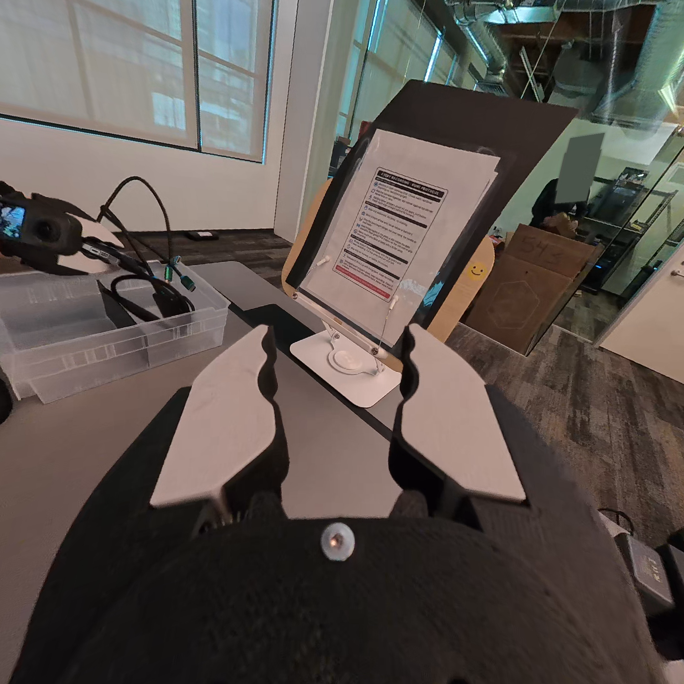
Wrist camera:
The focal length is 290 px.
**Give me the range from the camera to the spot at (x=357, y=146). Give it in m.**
0.48

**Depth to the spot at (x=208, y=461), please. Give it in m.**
0.07

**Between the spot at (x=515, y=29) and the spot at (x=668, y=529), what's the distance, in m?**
5.87

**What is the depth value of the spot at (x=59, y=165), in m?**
2.03

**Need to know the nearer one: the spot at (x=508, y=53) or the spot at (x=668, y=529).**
spot at (x=668, y=529)

